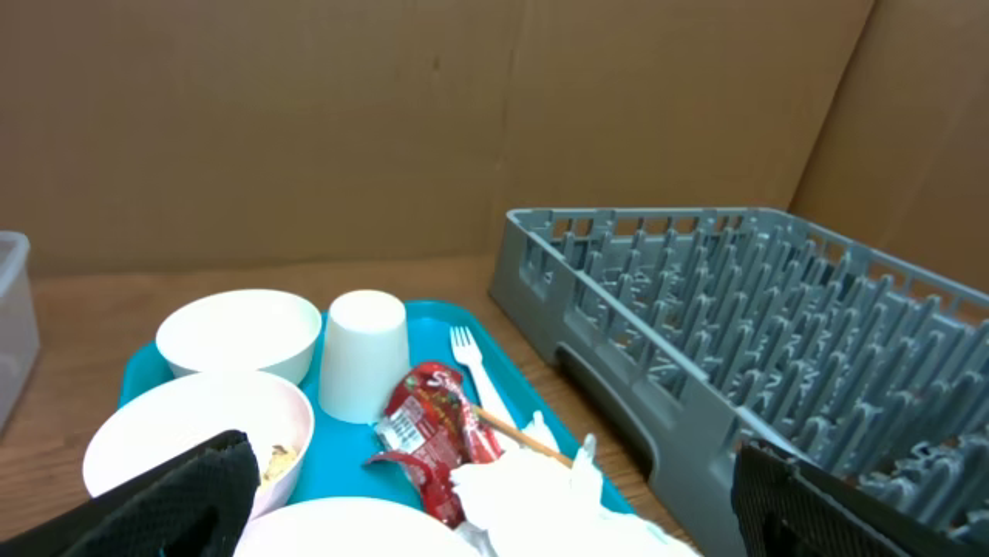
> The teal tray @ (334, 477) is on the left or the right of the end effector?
left
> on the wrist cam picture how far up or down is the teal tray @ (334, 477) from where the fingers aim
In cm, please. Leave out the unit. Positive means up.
-20
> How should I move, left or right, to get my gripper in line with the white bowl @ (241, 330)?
left
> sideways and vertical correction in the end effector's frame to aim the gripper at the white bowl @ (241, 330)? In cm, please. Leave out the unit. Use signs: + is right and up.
(-22, -16)
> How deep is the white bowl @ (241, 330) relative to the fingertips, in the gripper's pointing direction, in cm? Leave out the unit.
30
